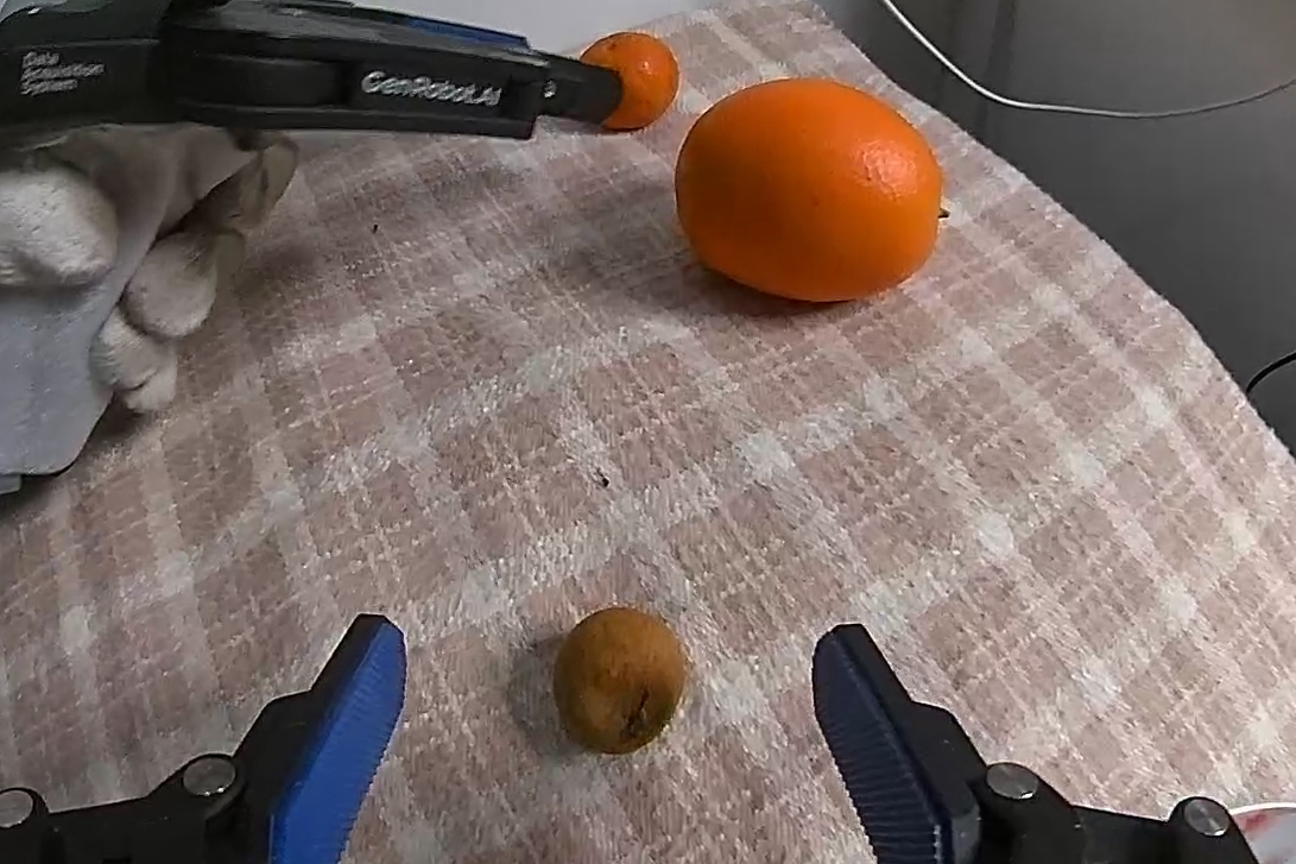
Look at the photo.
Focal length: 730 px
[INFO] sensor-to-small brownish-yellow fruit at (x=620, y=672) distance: 5.4 inches
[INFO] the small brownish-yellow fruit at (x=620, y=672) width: 1.0 inches
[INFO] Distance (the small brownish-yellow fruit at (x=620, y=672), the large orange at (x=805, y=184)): 4.9 inches
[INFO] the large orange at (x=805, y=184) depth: 6.7 inches
